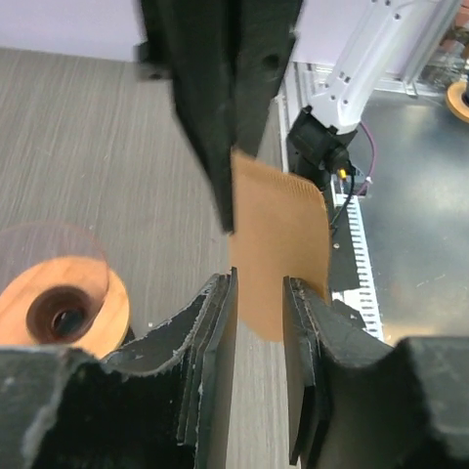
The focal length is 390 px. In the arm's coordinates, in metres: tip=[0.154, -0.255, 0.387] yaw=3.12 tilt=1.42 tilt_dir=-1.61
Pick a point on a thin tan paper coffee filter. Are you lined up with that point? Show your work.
Thin tan paper coffee filter: pixel (279, 239)
Where the gripper would land, going straight down: (220, 407)
Gap right in the picture ≈ 0.008 m
Gap up in the picture ≈ 0.015 m
Picture right, in the arm's axes = (cos(yaw), sin(yaw)) = (cos(3.12), sin(3.12)) = (-1.000, 0.022)
Picture up, in the arm's axes = (-sin(yaw), cos(yaw)) = (-0.022, -1.000)
Move = gap right · picture right + gap up · picture up = 0.008 · (-1.000, 0.022) + 0.015 · (-0.022, -1.000) = (-0.008, -0.015) m
Goal = tip + move = (0.154, -0.255) + (-0.008, -0.015) = (0.146, -0.270) m
Distance to move = √((-0.008)² + (-0.015)²) = 0.017 m
Lined up (within 0.02 m)? 0.017 < 0.02, so yes
